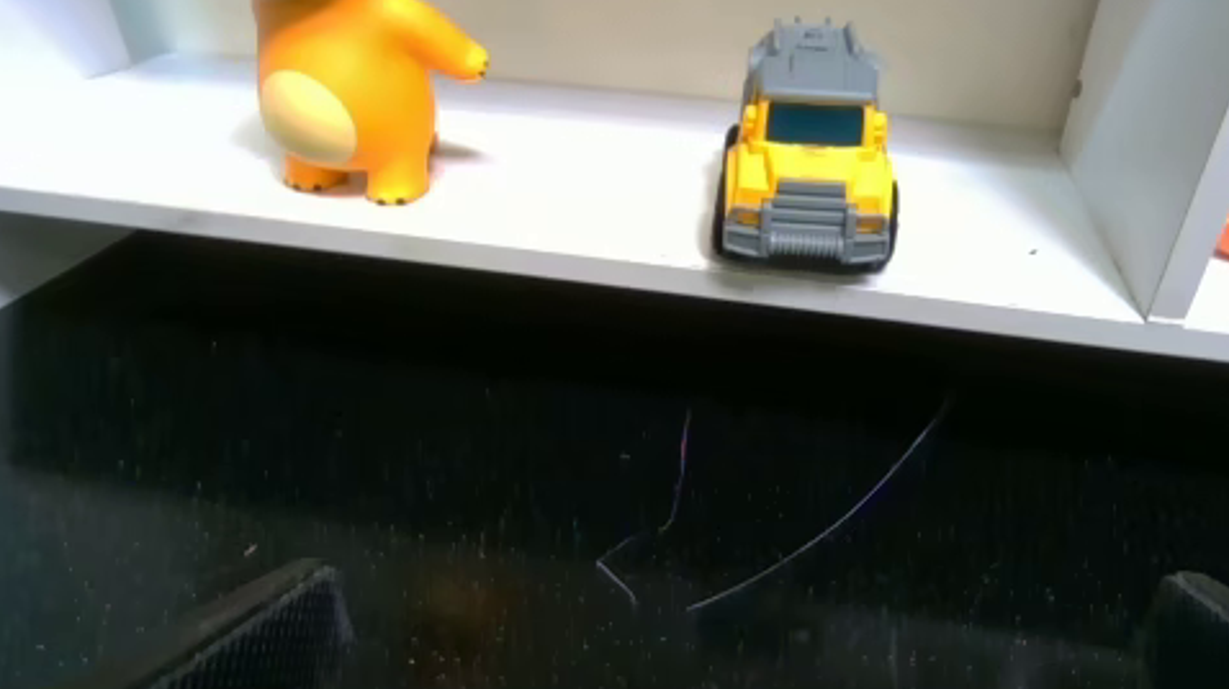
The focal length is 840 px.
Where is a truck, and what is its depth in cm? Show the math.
Pixel: (808, 150)
Edge pixels: (730, 136), (888, 152)
Size in the image = sqrt((888 - 730)**2 + (152 - 136)**2) = 159 px
Actual size ~ 5.4 cm
Distance = focal length * actual size / size in the image = 840 * 5.4 / 159 = 28.5 cm
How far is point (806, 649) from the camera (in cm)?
28.0
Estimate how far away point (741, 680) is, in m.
0.269
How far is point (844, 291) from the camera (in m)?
0.295
